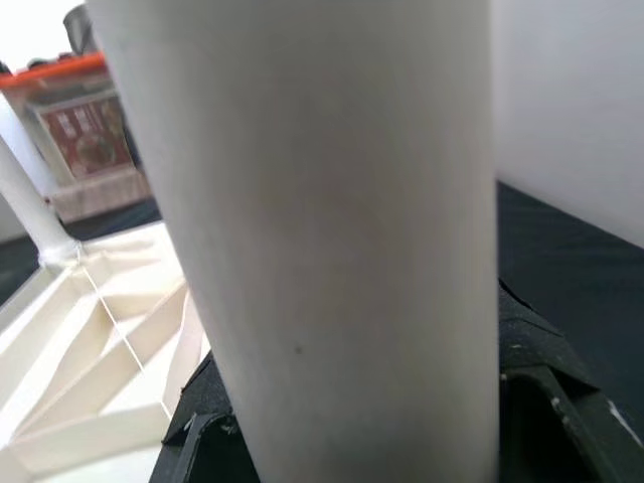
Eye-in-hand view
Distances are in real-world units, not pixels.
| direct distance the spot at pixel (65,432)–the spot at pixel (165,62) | 24.9 centimetres |
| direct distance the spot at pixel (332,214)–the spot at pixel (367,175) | 0.6 centimetres |
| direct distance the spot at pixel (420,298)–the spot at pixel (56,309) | 35.8 centimetres |
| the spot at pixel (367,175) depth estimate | 4.8 centimetres |
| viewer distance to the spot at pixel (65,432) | 22.1 centimetres |
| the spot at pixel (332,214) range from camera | 4.9 centimetres |
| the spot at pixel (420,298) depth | 5.4 centimetres |
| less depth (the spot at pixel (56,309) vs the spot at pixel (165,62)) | the spot at pixel (165,62) |
